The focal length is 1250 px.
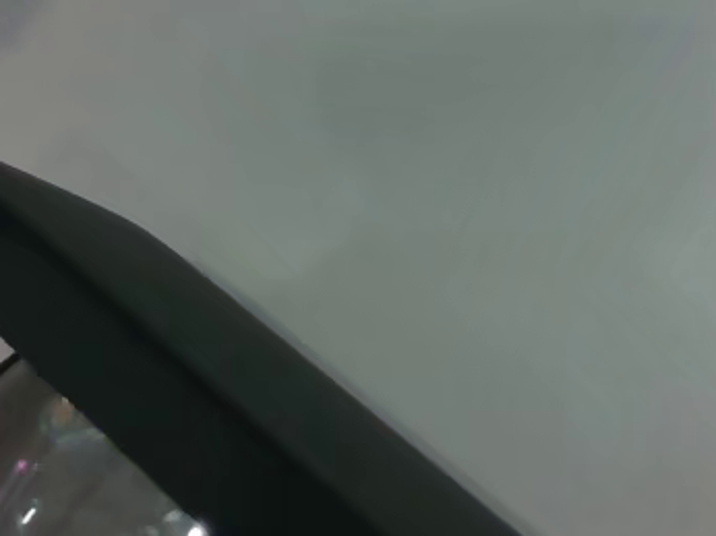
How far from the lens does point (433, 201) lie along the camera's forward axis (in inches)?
11.65

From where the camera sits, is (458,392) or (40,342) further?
(458,392)

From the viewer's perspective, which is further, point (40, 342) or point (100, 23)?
point (100, 23)

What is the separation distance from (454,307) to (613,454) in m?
0.050

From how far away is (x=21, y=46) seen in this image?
1.144 ft

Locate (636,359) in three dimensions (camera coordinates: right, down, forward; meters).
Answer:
(0.059, 0.019, 0.264)

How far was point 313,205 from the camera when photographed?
0.301 meters

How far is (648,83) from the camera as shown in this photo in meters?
0.307

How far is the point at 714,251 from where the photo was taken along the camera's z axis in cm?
27.6

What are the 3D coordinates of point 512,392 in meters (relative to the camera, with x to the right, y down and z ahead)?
(0.033, 0.026, 0.264)

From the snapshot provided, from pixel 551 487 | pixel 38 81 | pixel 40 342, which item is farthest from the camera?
pixel 38 81

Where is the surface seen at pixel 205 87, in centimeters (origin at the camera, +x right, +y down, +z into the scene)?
(-3.9, -4.7, 32.9)

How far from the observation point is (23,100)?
0.337 metres

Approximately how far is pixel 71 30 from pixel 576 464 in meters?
0.188

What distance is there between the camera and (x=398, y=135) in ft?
1.015

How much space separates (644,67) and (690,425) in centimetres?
10.1

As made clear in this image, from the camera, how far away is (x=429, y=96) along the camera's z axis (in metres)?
0.315

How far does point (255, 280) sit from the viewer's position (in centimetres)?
29.0

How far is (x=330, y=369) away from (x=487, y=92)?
0.283 feet

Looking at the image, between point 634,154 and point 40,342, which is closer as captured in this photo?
point 40,342

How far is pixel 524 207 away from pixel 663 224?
0.032 metres

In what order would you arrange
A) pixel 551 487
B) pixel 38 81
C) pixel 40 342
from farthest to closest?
pixel 38 81, pixel 551 487, pixel 40 342
